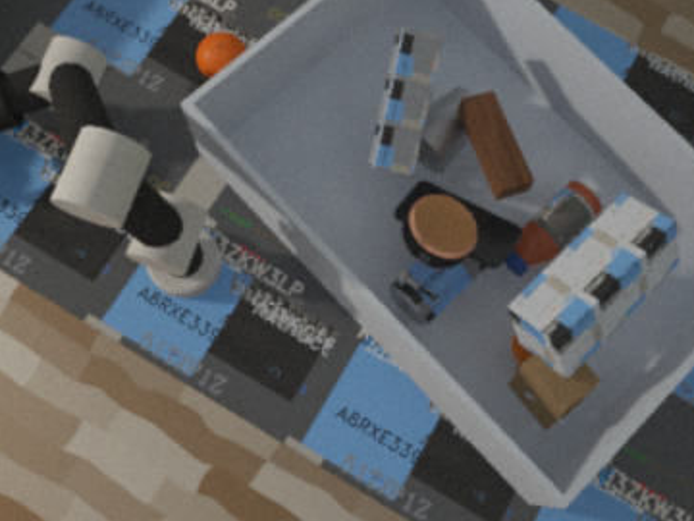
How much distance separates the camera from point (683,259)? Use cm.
Somewhere near 119.2 centimetres.
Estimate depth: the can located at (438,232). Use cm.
I'd estimate 105.6 centimetres.
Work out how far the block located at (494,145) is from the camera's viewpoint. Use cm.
Roughly 110.0 centimetres from the viewpoint.
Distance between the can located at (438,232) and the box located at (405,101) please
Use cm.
approx 16.5 centimetres
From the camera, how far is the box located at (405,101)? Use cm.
I'd say 109.1 centimetres.
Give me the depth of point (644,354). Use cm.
Close to 116.4 centimetres.
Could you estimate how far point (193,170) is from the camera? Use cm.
I'd say 120.2 centimetres.
